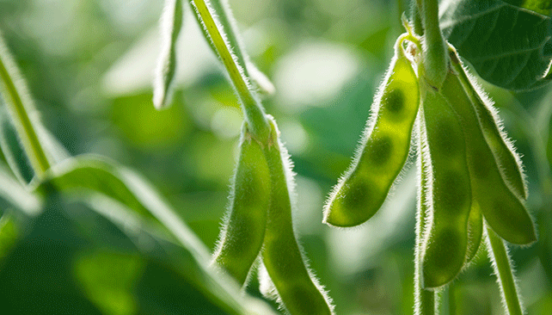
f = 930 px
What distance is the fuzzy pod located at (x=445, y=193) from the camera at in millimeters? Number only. 226
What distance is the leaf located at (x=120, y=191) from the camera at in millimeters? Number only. 254
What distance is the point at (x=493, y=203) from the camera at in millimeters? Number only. 229
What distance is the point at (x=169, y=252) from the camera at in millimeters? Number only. 194
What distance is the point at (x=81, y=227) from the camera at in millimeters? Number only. 204
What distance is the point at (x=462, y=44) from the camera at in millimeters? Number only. 260
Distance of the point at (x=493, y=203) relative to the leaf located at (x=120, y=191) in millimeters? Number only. 99
